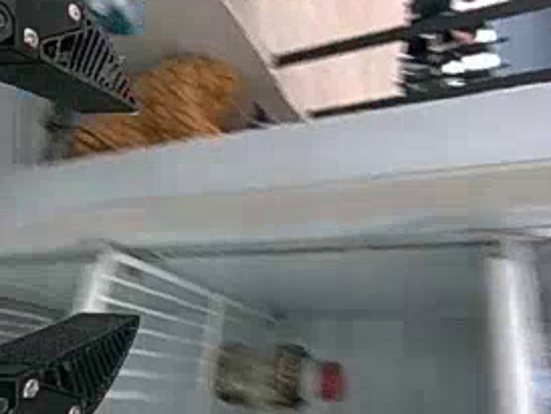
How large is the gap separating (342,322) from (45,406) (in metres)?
0.498

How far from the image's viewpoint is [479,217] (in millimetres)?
241

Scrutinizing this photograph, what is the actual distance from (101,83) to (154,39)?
1098 millimetres

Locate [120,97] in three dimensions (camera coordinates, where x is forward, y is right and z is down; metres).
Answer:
(0.167, -0.058, -0.041)

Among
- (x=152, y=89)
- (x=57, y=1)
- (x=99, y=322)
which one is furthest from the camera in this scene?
(x=152, y=89)

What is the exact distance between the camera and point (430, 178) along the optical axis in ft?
0.680

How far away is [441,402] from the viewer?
506 millimetres

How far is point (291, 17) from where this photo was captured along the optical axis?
1.412 m

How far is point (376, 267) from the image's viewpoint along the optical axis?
33.8 cm

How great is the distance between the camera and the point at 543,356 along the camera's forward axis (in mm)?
222

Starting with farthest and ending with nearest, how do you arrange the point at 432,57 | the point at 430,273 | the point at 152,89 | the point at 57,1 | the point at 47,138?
the point at 432,57, the point at 47,138, the point at 152,89, the point at 430,273, the point at 57,1

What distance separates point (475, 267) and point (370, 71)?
86.39 inches

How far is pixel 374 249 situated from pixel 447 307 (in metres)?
0.214

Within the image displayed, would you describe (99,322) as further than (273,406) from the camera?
No

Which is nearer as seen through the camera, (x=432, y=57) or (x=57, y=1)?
(x=57, y=1)

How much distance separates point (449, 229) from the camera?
0.263 meters

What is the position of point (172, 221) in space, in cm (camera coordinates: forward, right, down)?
(29.5, -6.9, 1.0)

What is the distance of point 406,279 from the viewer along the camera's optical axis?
36.6cm

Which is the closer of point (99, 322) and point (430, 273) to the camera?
point (99, 322)

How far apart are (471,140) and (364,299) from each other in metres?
0.290

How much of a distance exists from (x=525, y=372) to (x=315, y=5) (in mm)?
1664

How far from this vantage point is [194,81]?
1.111 meters

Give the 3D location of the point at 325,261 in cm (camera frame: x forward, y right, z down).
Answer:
(33.3, 3.9, 4.2)
